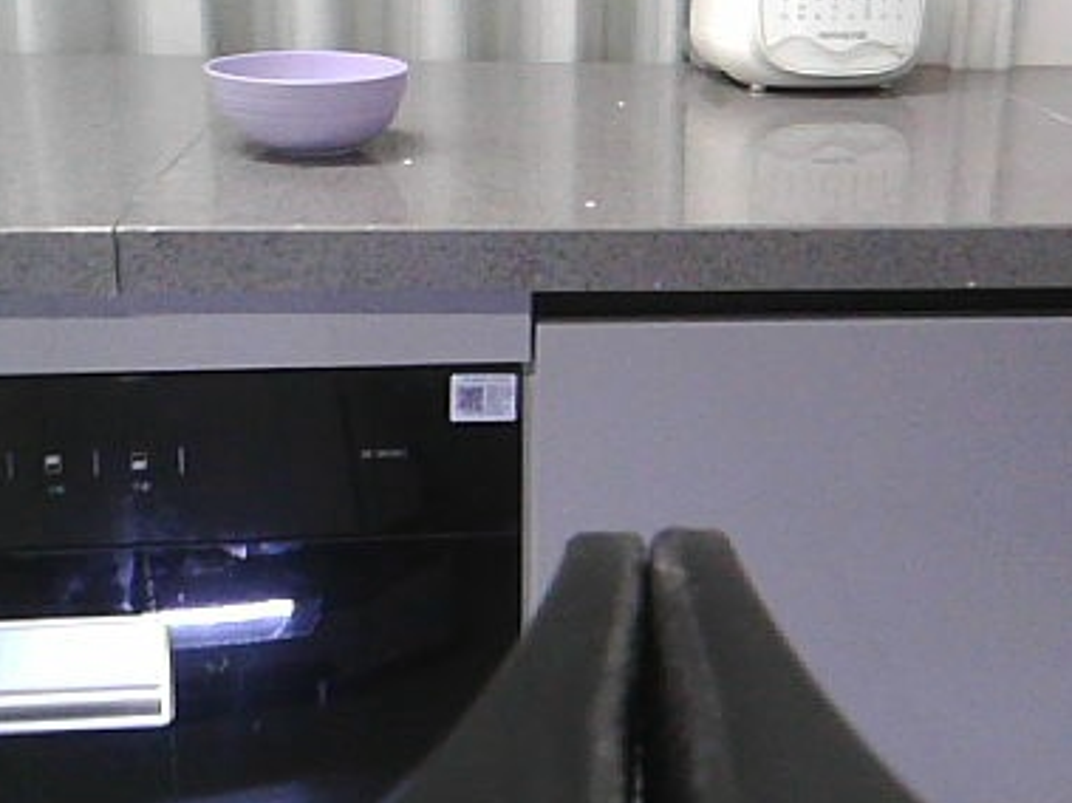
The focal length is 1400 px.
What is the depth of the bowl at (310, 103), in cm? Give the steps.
Real size ≈ 11.6 cm
Edge pixels: (216, 103), (397, 103)
Apparent size = 397 - 216 = 181 px
Distance = focal length × real size / apparent size = 1400 × 11.6 / 181 = 89.7 cm
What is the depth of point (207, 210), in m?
0.82
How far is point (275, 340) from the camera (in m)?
0.82
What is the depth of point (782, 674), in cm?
9.3
